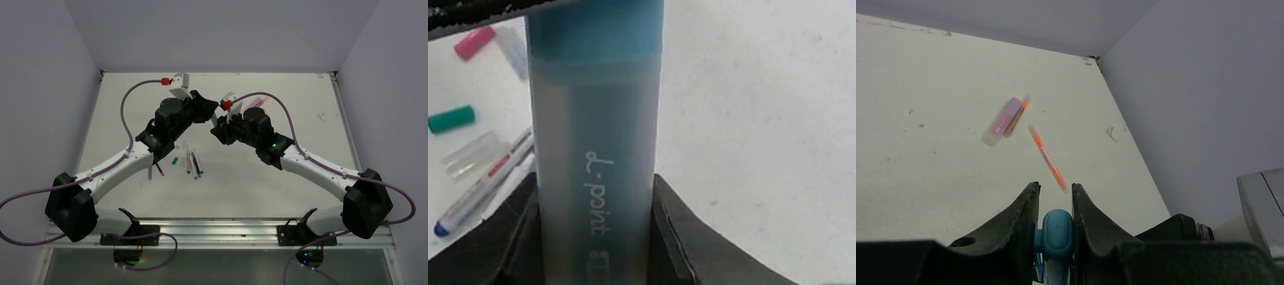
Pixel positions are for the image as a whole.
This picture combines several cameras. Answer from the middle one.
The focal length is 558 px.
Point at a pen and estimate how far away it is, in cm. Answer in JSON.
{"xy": [592, 132], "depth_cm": 10.2}
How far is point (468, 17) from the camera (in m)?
0.068
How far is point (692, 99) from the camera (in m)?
0.368
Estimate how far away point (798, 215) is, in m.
0.332
